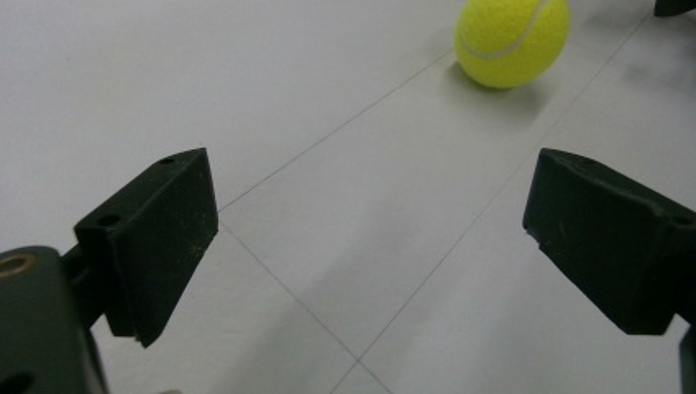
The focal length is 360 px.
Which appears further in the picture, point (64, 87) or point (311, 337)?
point (64, 87)

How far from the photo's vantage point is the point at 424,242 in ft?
0.542

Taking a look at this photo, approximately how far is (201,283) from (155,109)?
0.386 feet

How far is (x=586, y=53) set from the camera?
0.283m

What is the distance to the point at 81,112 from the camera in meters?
0.200

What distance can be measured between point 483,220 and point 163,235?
0.147m

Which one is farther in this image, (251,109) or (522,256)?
(251,109)

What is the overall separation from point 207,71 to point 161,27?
67 millimetres

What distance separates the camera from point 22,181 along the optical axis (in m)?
0.170

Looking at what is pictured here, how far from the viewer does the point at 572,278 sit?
0.080m

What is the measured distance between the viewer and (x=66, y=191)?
0.169 meters

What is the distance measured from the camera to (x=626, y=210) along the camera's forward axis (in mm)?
66

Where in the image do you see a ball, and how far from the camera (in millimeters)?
(512, 38), 199 millimeters

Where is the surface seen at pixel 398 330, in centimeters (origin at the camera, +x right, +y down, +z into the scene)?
(2.1, 5.3, 14.1)

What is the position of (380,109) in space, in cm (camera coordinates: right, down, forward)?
(2.1, -5.4, 21.9)

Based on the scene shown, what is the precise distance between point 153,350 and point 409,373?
0.309ft

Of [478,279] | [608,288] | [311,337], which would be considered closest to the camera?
[608,288]

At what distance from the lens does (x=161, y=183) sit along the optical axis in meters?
0.076
